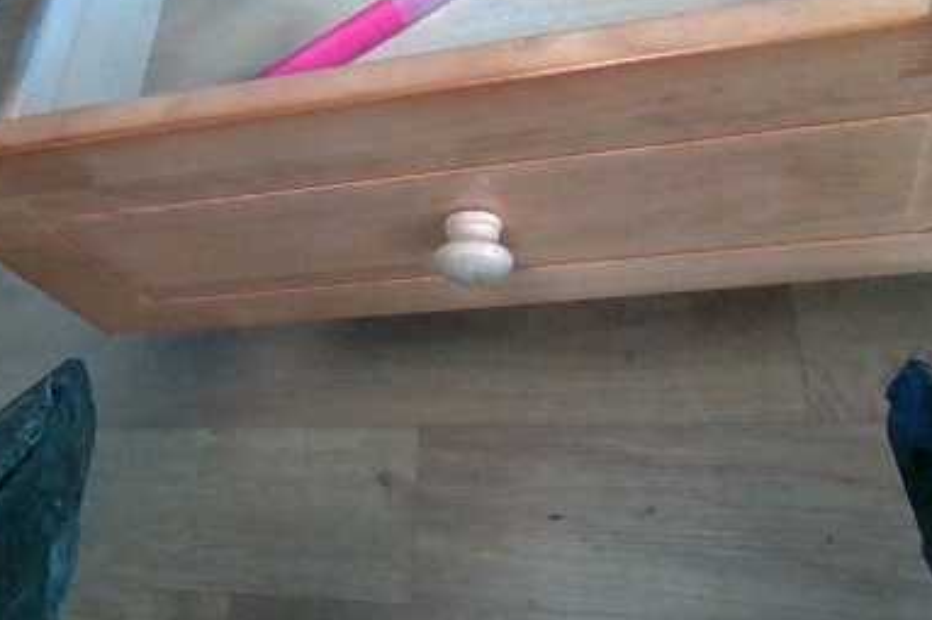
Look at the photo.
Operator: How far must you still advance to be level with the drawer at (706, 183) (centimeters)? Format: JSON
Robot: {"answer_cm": 17.1}
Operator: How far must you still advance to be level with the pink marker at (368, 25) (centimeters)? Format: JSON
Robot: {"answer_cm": 31.3}
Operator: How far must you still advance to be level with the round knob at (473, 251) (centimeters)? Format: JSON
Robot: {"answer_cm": 17.1}
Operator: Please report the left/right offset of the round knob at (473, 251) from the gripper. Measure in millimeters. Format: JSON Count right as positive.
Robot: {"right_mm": 16}
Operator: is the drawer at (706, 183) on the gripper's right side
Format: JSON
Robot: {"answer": true}
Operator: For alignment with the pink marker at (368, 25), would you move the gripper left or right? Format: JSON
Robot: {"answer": "left"}
